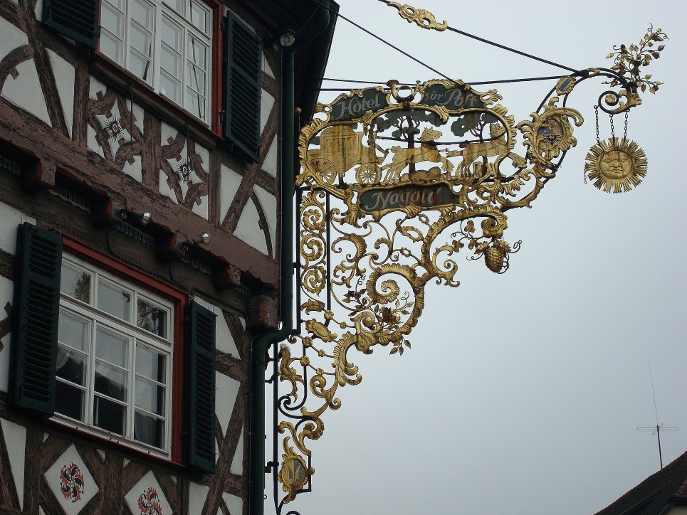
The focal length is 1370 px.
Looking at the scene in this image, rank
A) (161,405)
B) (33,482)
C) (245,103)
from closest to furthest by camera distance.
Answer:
(33,482) → (161,405) → (245,103)

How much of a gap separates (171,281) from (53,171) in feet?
5.59

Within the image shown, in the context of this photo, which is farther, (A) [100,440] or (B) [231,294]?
(B) [231,294]

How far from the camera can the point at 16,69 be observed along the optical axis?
32.1 feet

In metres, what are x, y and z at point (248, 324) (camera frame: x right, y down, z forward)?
(-0.83, 0.58, 11.99)

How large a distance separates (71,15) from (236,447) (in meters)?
3.75

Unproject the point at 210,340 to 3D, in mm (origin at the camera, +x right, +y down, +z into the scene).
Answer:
(-1094, 681, 11252)

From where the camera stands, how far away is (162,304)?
1103cm

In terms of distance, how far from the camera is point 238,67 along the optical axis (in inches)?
498

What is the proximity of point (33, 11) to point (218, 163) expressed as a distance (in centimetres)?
242

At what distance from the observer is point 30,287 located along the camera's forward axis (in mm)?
9419

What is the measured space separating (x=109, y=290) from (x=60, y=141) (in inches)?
48.4

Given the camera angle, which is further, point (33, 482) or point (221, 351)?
point (221, 351)

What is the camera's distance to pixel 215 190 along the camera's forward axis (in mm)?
11831

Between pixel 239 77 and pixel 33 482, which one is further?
pixel 239 77

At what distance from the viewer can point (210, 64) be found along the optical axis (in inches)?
489

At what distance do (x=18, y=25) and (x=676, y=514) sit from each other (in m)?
17.0

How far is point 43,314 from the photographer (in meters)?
9.45

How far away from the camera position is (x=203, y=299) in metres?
11.5

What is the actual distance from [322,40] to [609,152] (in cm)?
335

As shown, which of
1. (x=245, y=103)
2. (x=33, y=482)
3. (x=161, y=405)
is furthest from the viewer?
(x=245, y=103)

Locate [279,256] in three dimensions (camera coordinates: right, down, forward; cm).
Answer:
(-59, -1, 1255)

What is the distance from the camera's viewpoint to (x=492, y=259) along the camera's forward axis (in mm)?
12311
